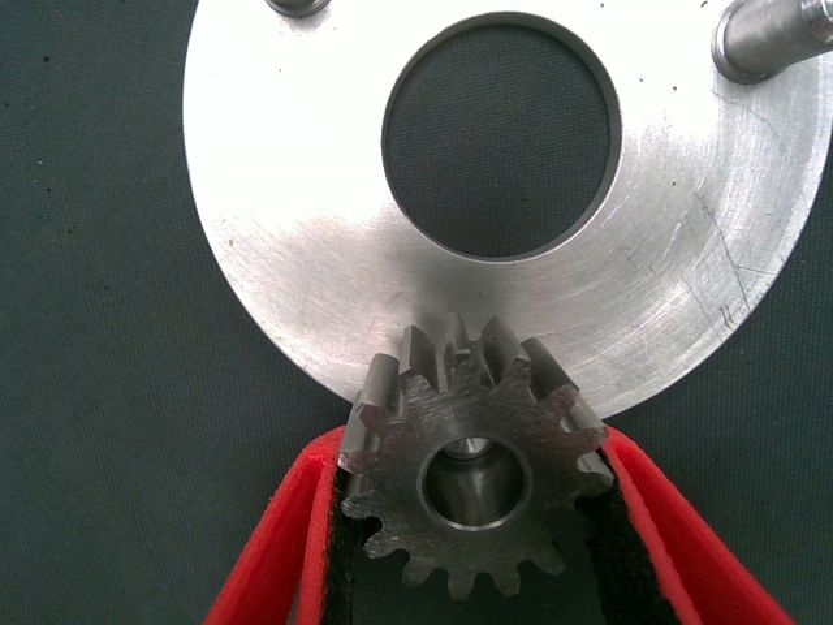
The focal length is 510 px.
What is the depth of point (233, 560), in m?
0.141
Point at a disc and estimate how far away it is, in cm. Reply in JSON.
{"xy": [690, 228], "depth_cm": 11.1}
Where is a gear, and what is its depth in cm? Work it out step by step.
Pixel: (466, 458)
Edges: (402, 579), (537, 342)
Size in the image = sqrt((537 - 402)**2 + (579 - 342)**2) = 273 px
Real size ~ 4.6 cm
Depth = focal length * real size / size in the image = 510 * 4.6 / 273 = 8.6 cm
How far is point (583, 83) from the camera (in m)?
0.109
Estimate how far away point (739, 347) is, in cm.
12.1
